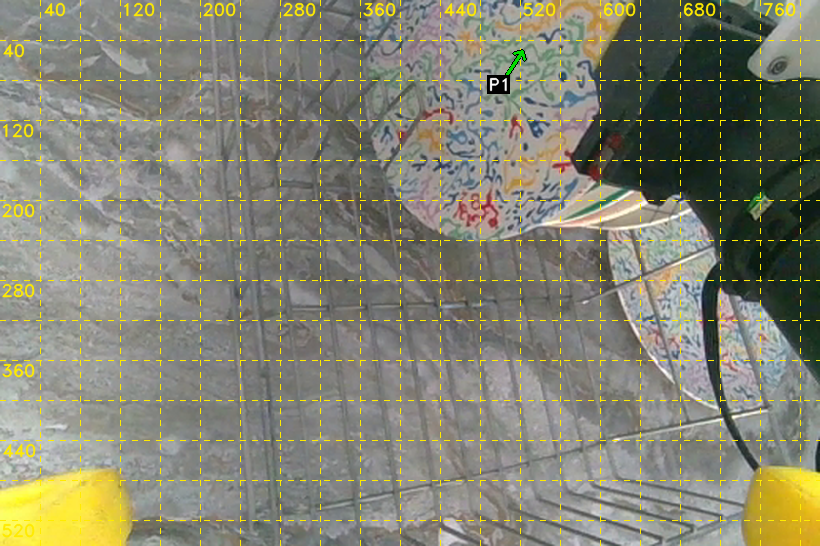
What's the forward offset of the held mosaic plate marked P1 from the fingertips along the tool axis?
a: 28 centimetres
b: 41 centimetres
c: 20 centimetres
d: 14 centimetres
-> a
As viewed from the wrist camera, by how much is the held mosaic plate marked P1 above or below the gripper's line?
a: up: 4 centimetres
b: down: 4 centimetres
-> a
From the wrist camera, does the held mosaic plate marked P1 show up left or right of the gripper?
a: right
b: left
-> a
